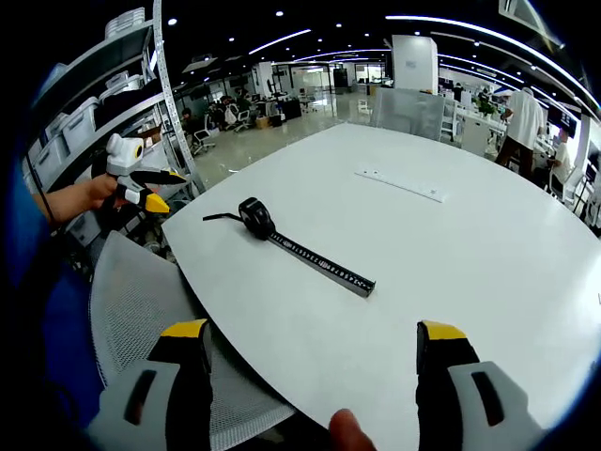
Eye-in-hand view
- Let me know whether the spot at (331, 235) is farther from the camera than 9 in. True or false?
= True
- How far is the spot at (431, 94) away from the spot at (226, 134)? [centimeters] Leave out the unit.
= 519.1
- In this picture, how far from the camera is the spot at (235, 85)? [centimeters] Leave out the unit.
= 490.7
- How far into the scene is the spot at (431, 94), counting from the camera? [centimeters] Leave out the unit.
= 73.4
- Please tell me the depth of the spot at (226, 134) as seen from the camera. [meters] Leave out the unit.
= 4.635
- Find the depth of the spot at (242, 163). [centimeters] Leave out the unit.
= 290.6
